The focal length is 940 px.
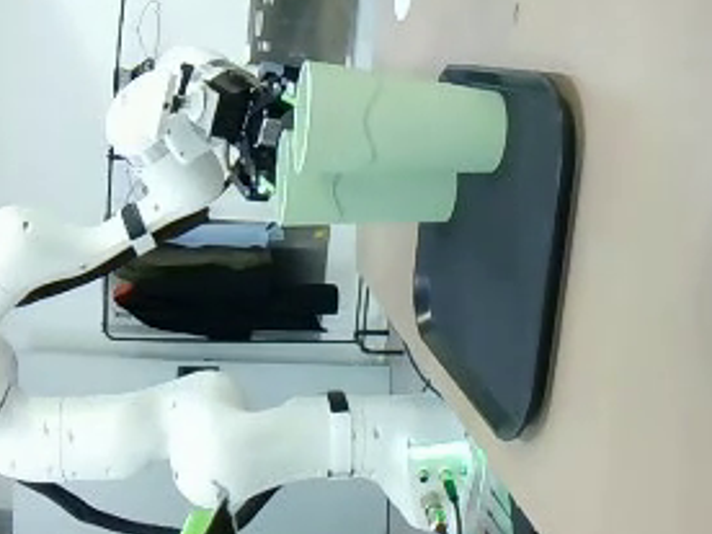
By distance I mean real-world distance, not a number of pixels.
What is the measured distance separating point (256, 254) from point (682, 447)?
4170 millimetres

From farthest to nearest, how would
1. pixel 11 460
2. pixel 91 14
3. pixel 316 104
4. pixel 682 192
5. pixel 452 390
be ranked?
pixel 91 14 → pixel 11 460 → pixel 452 390 → pixel 316 104 → pixel 682 192

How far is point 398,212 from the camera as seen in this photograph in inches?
33.23

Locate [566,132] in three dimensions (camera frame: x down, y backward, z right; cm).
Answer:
(-8.6, -58.5, 13.4)

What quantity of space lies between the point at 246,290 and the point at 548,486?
4.03 meters

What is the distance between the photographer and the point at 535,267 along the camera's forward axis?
63.4cm

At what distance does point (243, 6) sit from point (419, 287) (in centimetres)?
369.6

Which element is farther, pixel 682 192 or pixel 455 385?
pixel 455 385

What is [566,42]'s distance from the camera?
61.4 cm

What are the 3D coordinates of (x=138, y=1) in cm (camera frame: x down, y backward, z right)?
(-124.4, -424.9, -105.4)

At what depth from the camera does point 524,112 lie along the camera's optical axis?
0.66 m

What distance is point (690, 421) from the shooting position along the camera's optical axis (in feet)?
1.44

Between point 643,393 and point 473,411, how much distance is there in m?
0.30

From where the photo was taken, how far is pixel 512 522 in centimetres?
106.5

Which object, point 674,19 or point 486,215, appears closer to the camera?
point 674,19

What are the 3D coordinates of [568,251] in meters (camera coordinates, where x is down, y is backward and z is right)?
(-0.010, -0.596, 0.137)

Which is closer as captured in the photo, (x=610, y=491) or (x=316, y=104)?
(x=610, y=491)

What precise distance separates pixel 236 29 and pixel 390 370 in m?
1.85

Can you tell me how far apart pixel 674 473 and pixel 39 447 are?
874 millimetres

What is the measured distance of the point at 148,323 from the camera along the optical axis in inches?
178.18

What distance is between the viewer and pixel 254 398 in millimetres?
4721

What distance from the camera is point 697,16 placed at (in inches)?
17.43

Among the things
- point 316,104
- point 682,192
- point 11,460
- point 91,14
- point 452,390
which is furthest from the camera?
point 91,14
